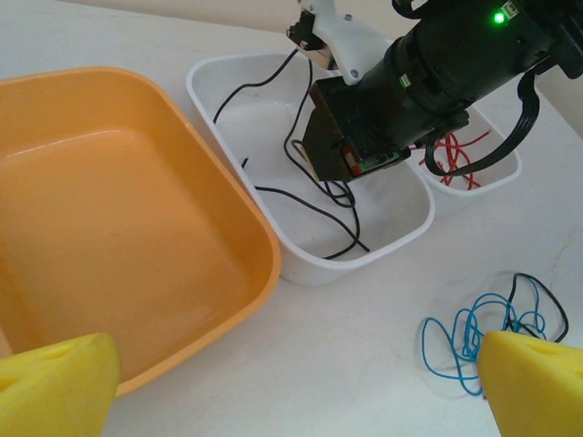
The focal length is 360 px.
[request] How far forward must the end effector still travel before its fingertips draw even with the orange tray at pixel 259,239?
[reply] 15.8 centimetres from the fingertips.
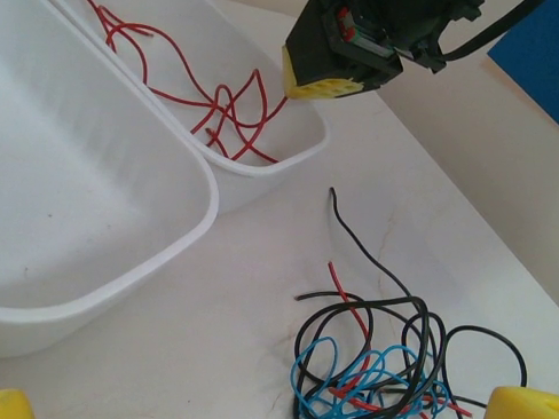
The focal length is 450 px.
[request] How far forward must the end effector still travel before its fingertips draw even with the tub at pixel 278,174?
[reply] 23.4 centimetres from the fingertips.
